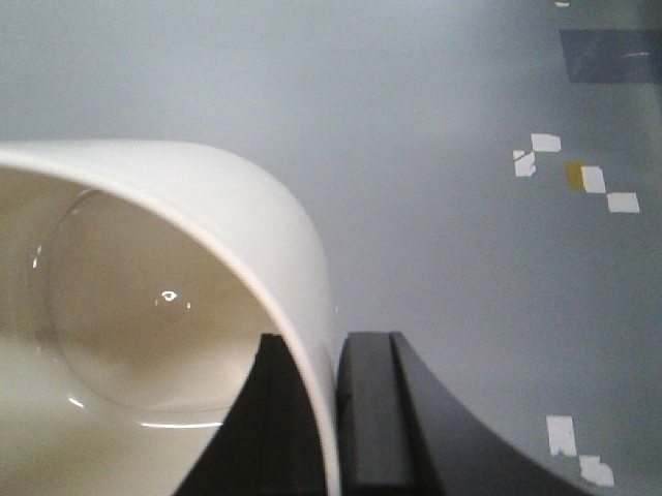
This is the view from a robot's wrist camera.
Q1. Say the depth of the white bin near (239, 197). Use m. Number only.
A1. 0.109

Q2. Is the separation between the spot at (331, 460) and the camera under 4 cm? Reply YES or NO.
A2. NO

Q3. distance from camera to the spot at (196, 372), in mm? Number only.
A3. 169

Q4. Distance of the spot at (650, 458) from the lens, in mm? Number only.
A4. 1046

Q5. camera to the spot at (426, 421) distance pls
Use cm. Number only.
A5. 8.0

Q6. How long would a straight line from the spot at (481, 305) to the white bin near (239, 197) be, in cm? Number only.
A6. 113.2

